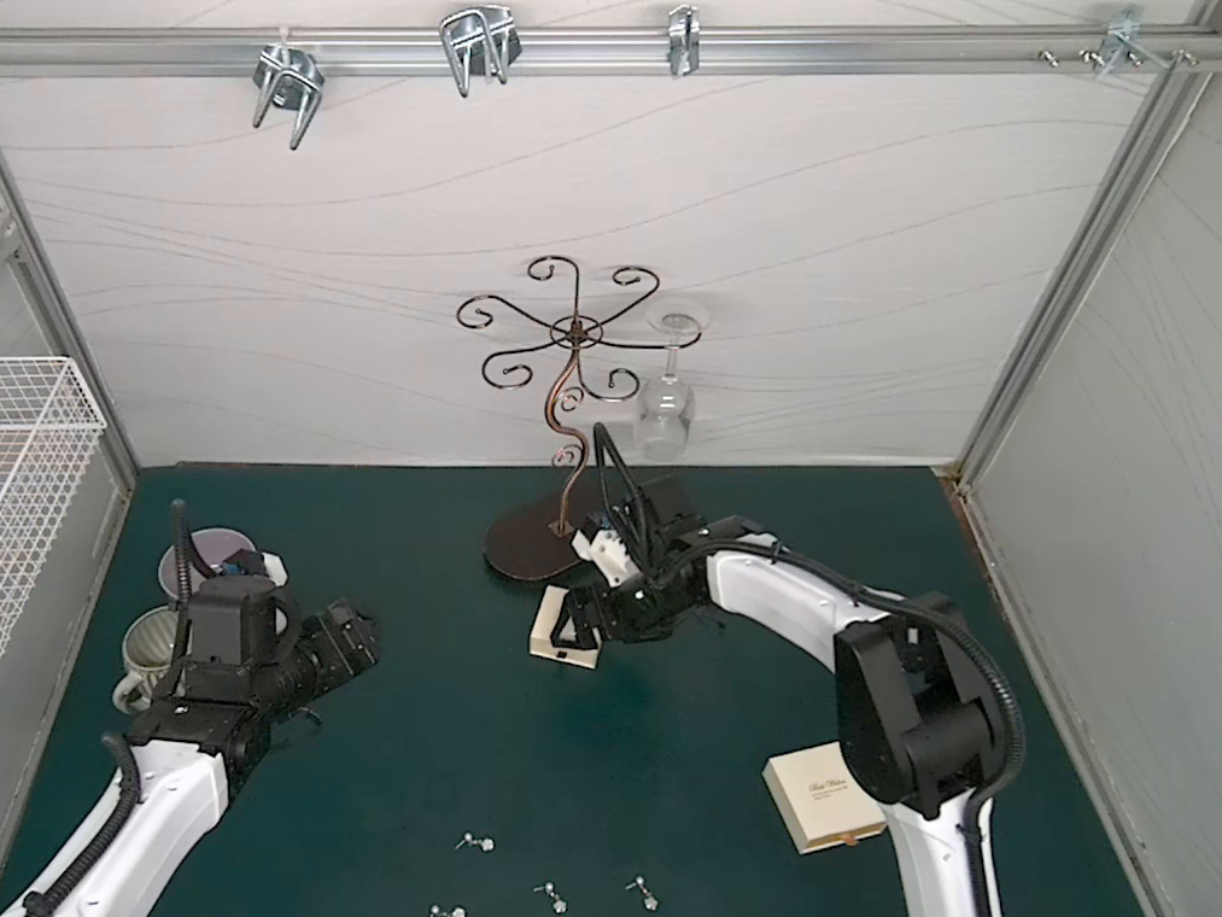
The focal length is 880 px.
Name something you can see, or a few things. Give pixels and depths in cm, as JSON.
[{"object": "aluminium cross rail", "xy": [544, 48], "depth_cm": 80.9}, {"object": "metal rail bracket", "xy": [1124, 38], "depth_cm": 78.7}, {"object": "metal rail hook", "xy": [684, 44], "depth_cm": 80.8}, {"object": "clear wine glass", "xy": [666, 407], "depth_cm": 98.3}, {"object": "bronze scroll stand rod", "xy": [580, 466], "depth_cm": 108.4}]
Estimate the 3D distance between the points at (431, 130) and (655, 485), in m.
0.434
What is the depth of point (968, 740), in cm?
60.4
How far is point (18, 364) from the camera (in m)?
0.775
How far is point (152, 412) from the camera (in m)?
1.179
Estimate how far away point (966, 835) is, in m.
0.619
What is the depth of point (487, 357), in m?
0.891
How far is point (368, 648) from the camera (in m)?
0.783
